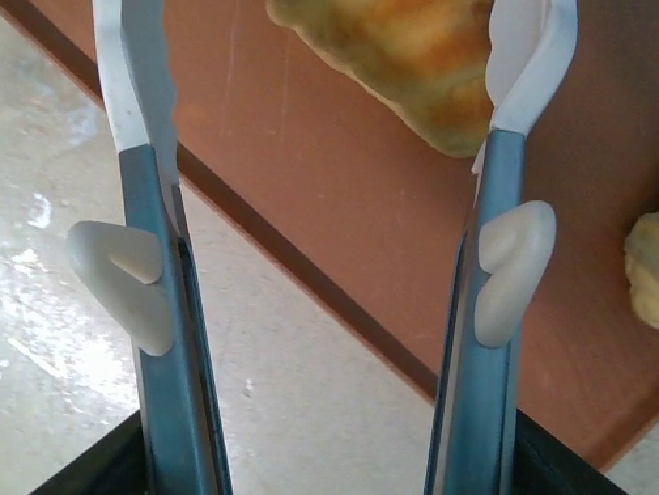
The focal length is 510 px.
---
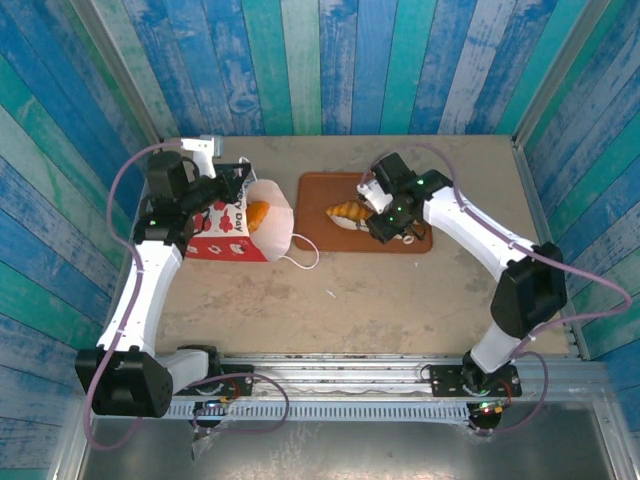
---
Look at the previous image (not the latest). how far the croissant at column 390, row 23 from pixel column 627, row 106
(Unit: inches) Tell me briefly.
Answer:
About 4.5 in apart.
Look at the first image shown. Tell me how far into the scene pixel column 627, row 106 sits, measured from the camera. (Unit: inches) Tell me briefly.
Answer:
About 8.7 in.
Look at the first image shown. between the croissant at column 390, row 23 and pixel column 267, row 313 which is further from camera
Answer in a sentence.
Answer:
Pixel column 267, row 313 is the more distant one.
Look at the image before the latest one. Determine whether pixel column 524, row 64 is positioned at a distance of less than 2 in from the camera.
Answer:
no
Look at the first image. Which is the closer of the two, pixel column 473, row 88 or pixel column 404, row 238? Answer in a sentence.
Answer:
The closer one is pixel column 473, row 88.
